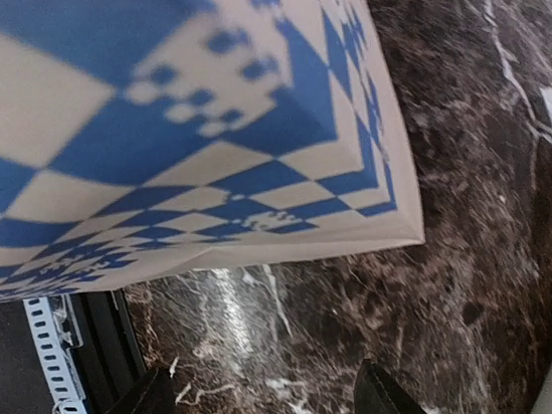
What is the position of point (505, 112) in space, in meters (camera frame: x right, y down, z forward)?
(0.162, -0.067, 0.200)

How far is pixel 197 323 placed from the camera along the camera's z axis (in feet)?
0.76

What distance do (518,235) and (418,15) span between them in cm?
17.2

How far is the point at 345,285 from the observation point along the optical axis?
21.5cm

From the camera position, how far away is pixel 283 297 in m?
0.22

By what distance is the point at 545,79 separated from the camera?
0.637 feet

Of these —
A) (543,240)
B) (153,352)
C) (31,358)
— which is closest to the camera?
(543,240)

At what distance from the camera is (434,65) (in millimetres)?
211

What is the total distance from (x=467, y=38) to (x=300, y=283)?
0.705 ft

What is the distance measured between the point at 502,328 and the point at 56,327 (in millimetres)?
354

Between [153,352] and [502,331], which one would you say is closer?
[502,331]

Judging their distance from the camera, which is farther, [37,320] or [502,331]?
[37,320]

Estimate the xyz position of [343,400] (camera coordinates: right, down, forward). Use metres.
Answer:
(0.047, 0.133, 0.209)

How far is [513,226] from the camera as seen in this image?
0.643ft

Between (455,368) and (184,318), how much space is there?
0.641 feet

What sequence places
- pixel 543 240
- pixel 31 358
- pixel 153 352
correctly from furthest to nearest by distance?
pixel 31 358
pixel 153 352
pixel 543 240

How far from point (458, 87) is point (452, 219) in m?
0.09

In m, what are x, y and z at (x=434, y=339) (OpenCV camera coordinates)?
(0.106, 0.087, 0.201)

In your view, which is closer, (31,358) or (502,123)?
(502,123)

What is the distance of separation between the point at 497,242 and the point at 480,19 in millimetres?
167

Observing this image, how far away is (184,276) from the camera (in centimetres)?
23.4

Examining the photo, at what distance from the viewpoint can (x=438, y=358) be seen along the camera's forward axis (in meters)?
0.20

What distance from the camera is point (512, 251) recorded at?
195mm
